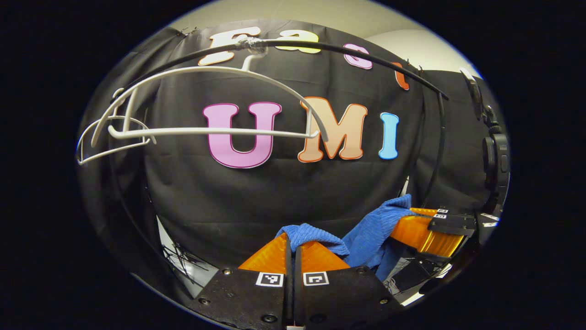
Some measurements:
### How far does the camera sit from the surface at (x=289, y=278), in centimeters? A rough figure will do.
About 6 centimeters from the camera.

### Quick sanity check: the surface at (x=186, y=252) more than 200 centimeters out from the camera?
No

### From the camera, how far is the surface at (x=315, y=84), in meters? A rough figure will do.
Roughly 0.50 meters.

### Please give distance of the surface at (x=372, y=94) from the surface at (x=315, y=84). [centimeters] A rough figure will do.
The distance is about 32 centimeters.

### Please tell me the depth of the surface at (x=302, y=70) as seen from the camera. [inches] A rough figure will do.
19 inches, roughly.

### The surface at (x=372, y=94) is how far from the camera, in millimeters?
Estimated at 562 millimeters.

